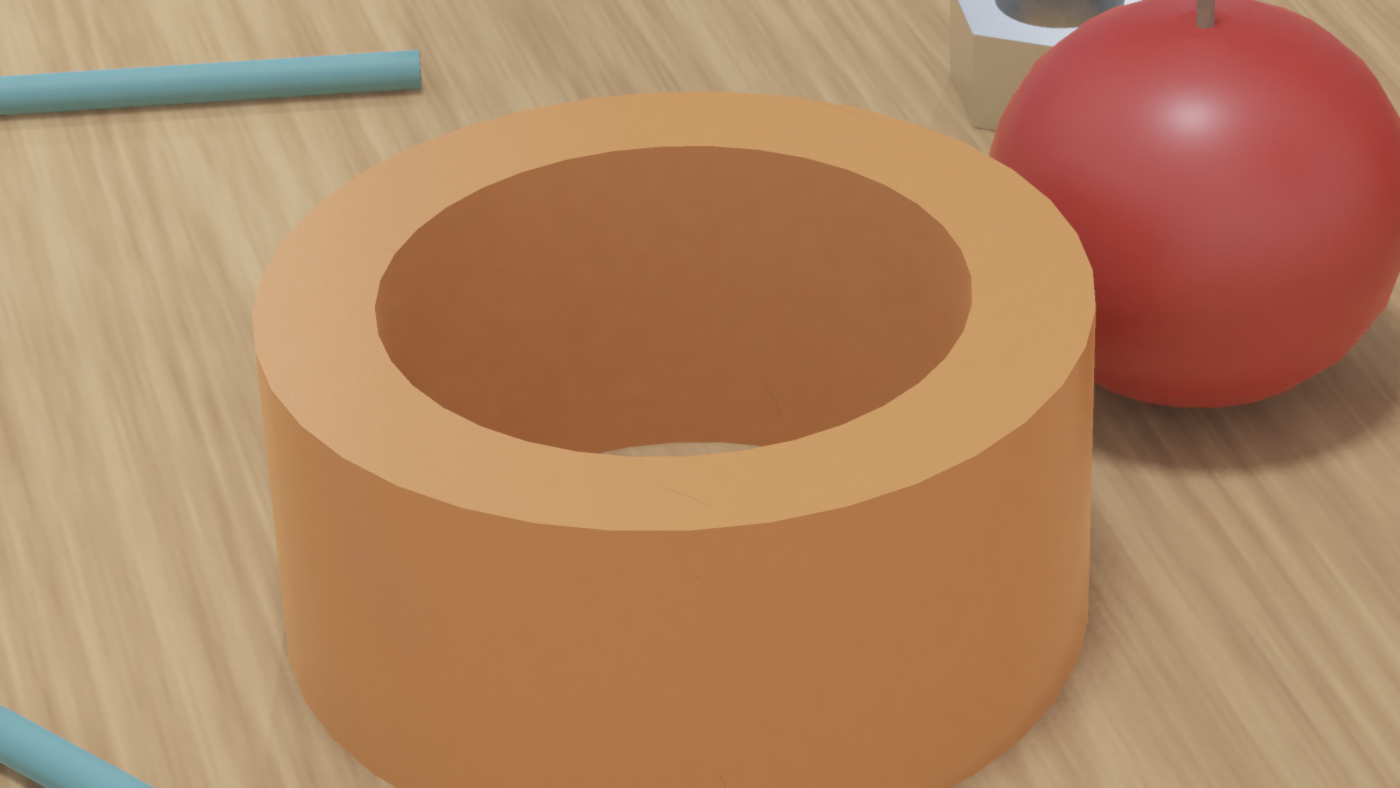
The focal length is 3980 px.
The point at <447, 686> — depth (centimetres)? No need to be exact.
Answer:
48 cm
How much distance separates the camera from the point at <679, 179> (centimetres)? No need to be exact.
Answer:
54 cm
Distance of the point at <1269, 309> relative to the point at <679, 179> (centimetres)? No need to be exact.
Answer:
8 cm
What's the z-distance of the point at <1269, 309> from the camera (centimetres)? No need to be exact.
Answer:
54 cm
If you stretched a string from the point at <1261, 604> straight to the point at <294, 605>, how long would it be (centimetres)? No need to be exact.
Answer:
13 cm
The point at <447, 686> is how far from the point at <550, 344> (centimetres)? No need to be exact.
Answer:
8 cm
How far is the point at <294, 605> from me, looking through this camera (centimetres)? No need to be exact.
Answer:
51 cm
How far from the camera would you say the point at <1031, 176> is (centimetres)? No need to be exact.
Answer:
54 cm
